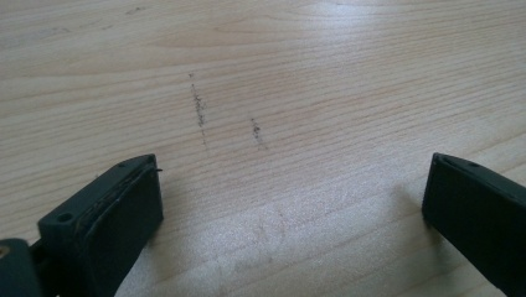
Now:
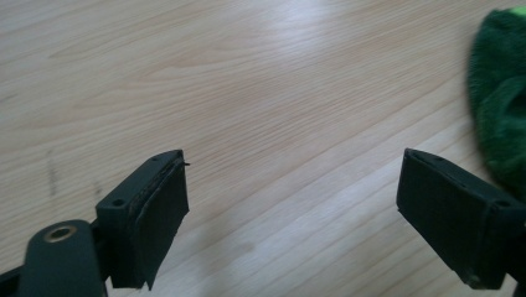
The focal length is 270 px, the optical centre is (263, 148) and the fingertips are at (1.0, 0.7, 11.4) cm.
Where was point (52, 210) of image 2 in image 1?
[202, 143]
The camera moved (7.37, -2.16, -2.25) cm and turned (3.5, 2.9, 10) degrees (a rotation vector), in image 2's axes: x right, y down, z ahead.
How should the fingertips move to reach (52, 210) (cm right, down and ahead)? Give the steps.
In image 1: (202, 143)
Lens distortion: small
Without the rotation = (202, 143) rotated by (-3.5, -2.9, -10) degrees = (189, 171)
Shift in x = 189 - 52 = 137 px
Pixels from centre = 189 - 263 = -74 px
Depth = (focal length * move right - pixels from centre * move ahead) / shift = (270 * 7.37 - (-74) * (-2.25)) / 137 = (1989.9 - 166.5) / 137 = 1823.4 / 137 = 13.3 cm
Right of the camera = (x - centre x) * depth / focal length = (52 - 263) * 13.3 / 270 = -10.4 cm
Down from the camera = (y - centre y) * depth / focal length = (210 - 148) * 13.3 / 270 = 3.1 cm
From the fingertips = (right, down, depth) - fingertips = (-10.4, 3.1, 13.3) - (1.0, 0.7, 11.4) = (-11.4, 2.4, 1.9) cm
Is that point where the fingertips would close? no
